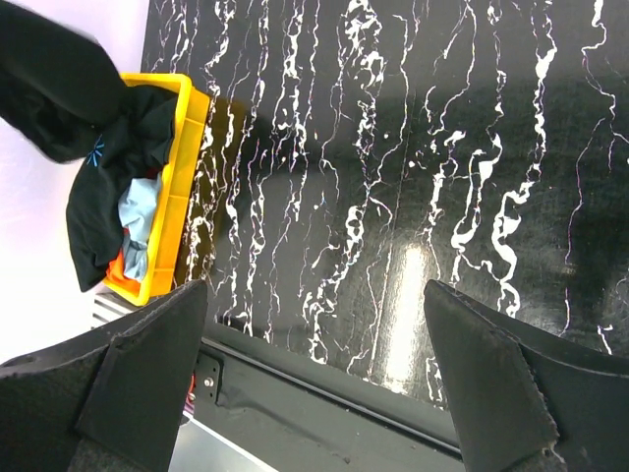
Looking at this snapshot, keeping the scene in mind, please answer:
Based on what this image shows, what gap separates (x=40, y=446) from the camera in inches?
2.49

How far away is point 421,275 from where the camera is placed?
1.385ft

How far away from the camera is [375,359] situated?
1.468 ft

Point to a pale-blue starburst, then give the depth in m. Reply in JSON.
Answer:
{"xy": [95, 155], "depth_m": 0.586}

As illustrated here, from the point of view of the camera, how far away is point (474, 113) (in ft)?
1.308

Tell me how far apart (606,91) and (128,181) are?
58.1 centimetres

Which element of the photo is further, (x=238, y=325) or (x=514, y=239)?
(x=238, y=325)

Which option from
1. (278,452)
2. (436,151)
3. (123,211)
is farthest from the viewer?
(123,211)

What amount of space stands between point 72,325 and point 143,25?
25.44 inches

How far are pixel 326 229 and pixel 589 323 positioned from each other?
0.291m

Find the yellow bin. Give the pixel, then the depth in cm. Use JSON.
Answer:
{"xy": [187, 148], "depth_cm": 62.0}

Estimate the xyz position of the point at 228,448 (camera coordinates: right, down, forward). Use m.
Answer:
(-0.135, 0.313, 0.573)

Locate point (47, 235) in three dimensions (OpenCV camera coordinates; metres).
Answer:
(-0.514, -0.009, 0.723)

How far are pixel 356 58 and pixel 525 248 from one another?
303 millimetres

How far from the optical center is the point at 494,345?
0.301 feet

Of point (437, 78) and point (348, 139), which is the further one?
point (348, 139)

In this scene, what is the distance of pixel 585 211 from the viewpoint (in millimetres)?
340

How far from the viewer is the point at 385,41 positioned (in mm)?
461

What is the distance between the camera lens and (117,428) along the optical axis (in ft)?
0.278
